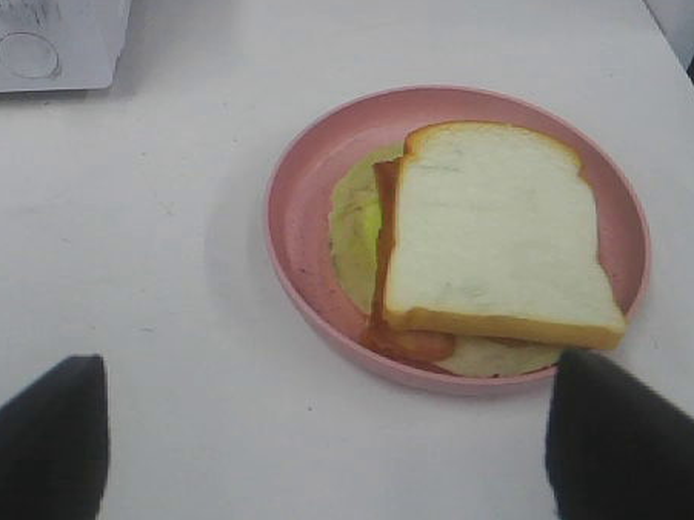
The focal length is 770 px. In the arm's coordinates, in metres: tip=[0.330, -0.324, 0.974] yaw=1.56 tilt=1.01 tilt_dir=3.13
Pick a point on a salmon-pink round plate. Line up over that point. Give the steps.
Salmon-pink round plate: at (300, 199)
Where the gripper would land: below the picture
Gap right in the picture ≈ -0.006 m
Gap up in the picture ≈ 0.228 m
Picture right, in the arm's axes = (cos(yaw), sin(yaw)) = (cos(1.56), sin(1.56)) = (0.011, 1.000)
Picture up, in the arm's axes = (-sin(yaw), cos(yaw)) = (-1.000, 0.011)
Move = gap right * picture right + gap up * picture up = -0.006 * (0.011, 1.000) + 0.228 * (-1.000, 0.011) = (-0.228, -0.003) m
Goal = tip + move = (0.330, -0.324) + (-0.228, -0.003) = (0.102, -0.327) m
Length of the move = sqrt((-0.228)^2 + (-0.003)^2) = 0.228 m
Lined up already (within 0.02 m)? 0.228 >= 0.02, so no
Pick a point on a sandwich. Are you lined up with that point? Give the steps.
Sandwich: at (491, 240)
Where the gripper would land: below the picture
Gap right in the picture ≈ 0.088 m
Gap up in the picture ≈ 0.167 m
Picture right, in the arm's axes = (cos(yaw), sin(yaw)) = (cos(1.56), sin(1.56)) = (0.011, 1.000)
Picture up, in the arm's axes = (-sin(yaw), cos(yaw)) = (-1.000, 0.011)
Move = gap right * picture right + gap up * picture up = 0.088 * (0.011, 1.000) + 0.167 * (-1.000, 0.011) = (-0.166, 0.090) m
Goal = tip + move = (0.330, -0.324) + (-0.166, 0.090) = (0.164, -0.234) m
Length of the move = sqrt((-0.166)^2 + 0.090^2) = 0.189 m
Lined up (within 0.02 m)? 0.189 >= 0.02, so no
